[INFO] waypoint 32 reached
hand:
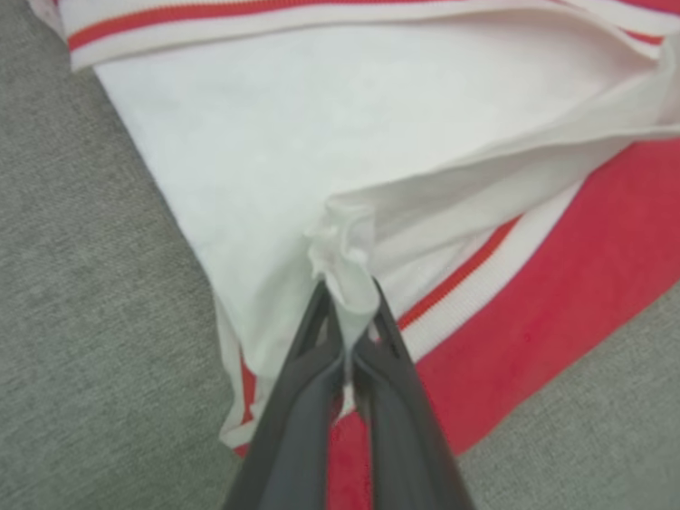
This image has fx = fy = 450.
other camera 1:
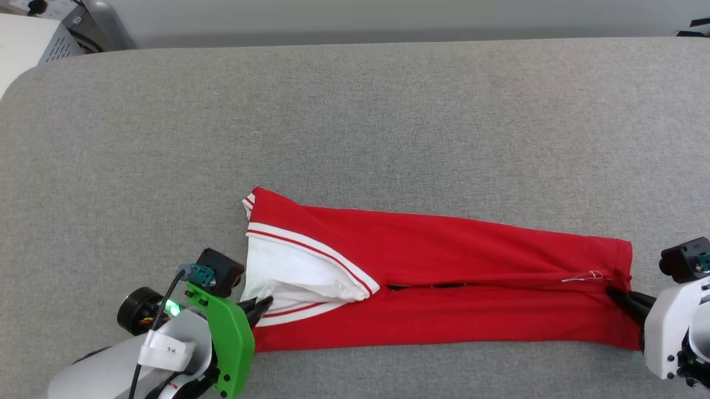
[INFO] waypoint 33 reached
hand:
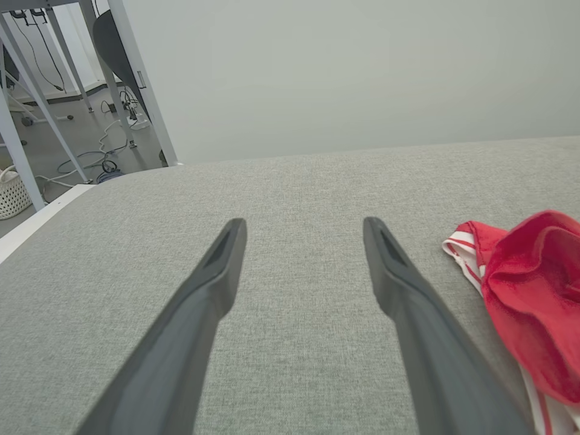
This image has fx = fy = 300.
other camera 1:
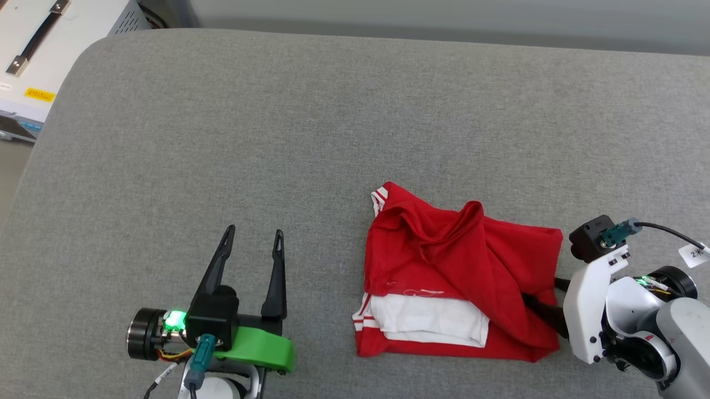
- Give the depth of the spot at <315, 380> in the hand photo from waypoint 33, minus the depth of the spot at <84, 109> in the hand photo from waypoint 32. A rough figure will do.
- 6 cm
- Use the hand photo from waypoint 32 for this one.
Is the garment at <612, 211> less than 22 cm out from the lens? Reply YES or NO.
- YES
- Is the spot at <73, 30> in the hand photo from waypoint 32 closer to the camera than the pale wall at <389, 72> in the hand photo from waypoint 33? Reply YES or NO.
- YES
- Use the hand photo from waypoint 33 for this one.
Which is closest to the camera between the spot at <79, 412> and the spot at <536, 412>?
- the spot at <536, 412>
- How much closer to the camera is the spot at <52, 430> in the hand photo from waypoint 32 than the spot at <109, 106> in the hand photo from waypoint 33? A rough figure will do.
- 213 cm
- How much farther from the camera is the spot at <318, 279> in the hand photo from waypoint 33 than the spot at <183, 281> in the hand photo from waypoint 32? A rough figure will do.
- 11 cm
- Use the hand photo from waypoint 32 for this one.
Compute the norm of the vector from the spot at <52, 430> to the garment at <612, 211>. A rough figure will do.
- 17 cm
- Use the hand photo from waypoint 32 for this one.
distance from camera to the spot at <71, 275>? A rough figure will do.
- 11 cm
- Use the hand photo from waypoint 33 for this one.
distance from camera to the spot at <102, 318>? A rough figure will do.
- 23 cm
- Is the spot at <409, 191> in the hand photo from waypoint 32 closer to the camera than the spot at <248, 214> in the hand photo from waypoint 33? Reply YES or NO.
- YES
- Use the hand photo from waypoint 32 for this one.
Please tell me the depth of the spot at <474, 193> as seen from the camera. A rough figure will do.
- 12 cm
